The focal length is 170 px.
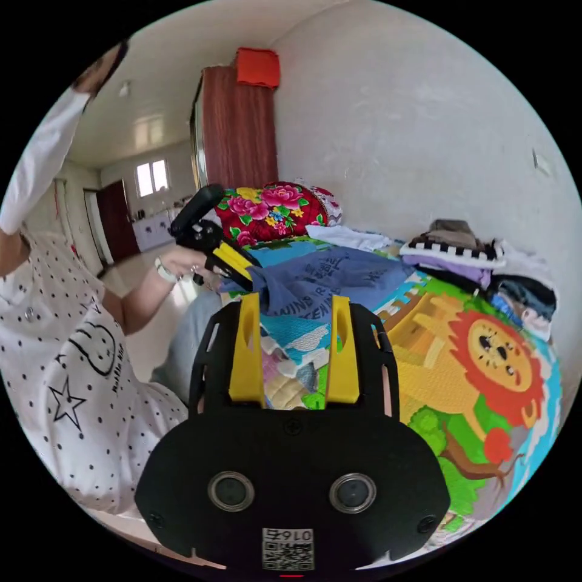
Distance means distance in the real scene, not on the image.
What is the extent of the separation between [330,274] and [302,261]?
0.127 meters

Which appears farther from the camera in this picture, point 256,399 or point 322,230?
point 322,230

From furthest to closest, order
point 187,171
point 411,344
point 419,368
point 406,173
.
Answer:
1. point 187,171
2. point 406,173
3. point 411,344
4. point 419,368

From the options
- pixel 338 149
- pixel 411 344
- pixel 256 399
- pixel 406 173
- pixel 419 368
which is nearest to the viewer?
pixel 256 399

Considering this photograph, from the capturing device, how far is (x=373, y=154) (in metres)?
0.722

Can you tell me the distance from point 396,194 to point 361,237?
34.0cm

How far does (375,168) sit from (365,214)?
301mm

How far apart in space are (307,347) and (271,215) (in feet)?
2.474

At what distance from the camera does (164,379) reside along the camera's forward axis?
350mm

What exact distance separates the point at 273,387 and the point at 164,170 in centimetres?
488.4

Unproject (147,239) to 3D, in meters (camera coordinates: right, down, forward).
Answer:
(-3.459, -1.327, 3.022)

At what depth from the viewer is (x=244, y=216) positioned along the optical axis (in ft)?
2.522

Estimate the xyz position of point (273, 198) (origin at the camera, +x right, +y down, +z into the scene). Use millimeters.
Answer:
(-121, -582, 922)

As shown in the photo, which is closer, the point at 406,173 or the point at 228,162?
the point at 406,173

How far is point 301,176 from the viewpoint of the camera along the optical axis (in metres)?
1.226

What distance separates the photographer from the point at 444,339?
10.59 inches

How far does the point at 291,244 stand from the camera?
79.2 cm

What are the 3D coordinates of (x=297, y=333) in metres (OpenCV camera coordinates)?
(0.008, 0.072, 0.328)

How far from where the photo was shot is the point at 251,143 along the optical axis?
1099 millimetres

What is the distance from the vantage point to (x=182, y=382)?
355 millimetres

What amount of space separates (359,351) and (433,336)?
339mm

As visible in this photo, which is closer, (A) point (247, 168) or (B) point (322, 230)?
(B) point (322, 230)

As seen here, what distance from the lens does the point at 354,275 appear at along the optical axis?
18.10 inches
